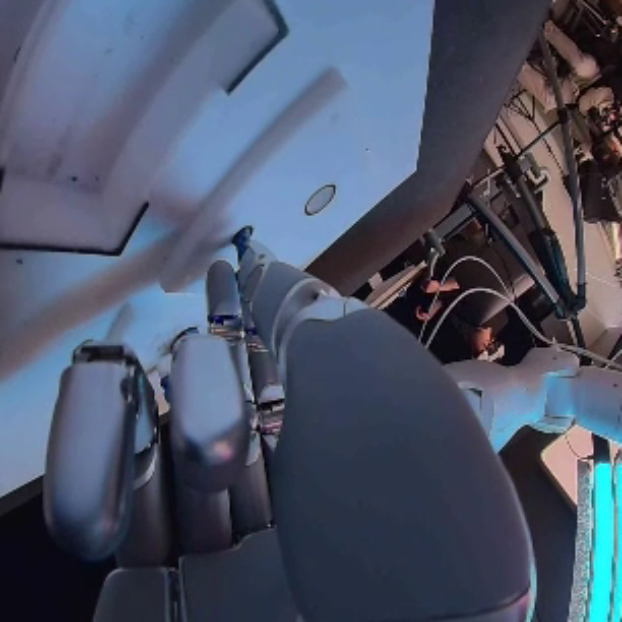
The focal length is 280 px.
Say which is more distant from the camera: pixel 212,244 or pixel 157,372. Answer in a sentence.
From the camera's viewpoint, the farther of pixel 212,244 and pixel 157,372 is pixel 157,372.
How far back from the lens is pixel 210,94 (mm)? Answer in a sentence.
In this image, the depth of pixel 210,94 is roughly 60 mm.
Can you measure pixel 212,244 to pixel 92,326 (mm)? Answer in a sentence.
The estimated distance from pixel 92,326 to pixel 212,244 is 67 mm.
